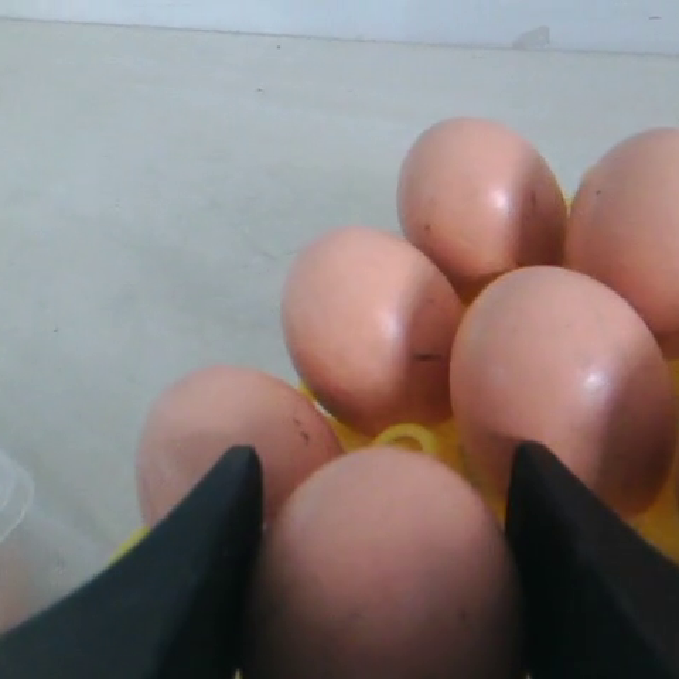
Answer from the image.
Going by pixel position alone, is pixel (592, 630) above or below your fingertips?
below
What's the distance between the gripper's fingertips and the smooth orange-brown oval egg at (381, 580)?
about 3.3 cm
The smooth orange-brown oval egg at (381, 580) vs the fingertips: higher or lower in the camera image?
lower
